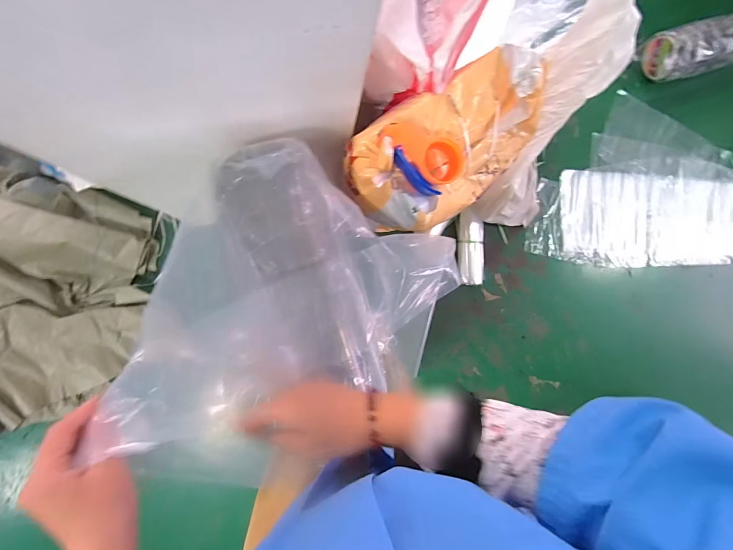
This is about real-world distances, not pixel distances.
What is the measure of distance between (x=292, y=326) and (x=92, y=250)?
916 mm

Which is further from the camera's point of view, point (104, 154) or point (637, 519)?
point (104, 154)

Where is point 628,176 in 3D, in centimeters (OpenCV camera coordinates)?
(113.0, -42.5, 152.0)

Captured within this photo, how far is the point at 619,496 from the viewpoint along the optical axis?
0.215 meters

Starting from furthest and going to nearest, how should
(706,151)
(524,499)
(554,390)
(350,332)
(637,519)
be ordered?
(706,151) > (554,390) > (350,332) > (524,499) > (637,519)

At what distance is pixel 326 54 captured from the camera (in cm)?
65.1

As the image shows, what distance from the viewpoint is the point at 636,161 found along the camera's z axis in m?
1.535

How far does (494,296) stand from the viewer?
135.4 cm

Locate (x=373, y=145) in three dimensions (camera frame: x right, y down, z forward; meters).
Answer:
(0.014, -0.238, 0.647)

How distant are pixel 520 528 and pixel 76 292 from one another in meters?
1.331

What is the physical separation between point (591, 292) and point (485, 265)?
0.485 metres

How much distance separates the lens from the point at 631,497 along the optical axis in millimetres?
210

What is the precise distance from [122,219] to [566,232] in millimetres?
1613

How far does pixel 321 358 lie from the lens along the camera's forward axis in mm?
520

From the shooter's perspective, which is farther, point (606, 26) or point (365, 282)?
point (606, 26)

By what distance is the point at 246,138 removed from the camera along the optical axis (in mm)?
683

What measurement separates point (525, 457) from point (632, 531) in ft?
0.233

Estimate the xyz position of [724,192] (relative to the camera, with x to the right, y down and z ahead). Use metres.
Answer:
(1.694, -0.393, 1.665)

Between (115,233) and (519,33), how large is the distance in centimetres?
155.4

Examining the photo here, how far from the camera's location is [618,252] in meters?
1.481

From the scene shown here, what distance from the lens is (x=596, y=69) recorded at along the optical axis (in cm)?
95.7

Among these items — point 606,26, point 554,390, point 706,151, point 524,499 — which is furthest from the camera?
point 706,151
